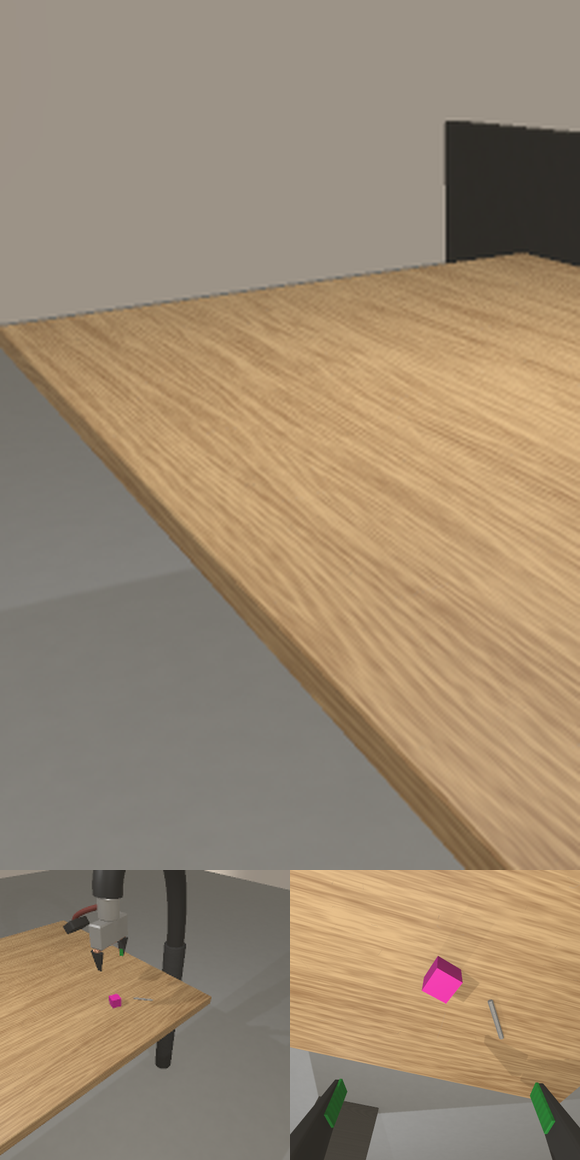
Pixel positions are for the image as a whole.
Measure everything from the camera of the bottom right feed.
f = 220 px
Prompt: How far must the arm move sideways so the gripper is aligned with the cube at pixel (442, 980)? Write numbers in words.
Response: right five millimetres

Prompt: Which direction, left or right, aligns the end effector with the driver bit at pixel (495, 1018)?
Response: right

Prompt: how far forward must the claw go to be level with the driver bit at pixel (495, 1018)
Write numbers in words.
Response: one hundred thirty-five millimetres

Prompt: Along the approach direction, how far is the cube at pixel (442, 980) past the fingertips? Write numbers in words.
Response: one hundred thirteen millimetres

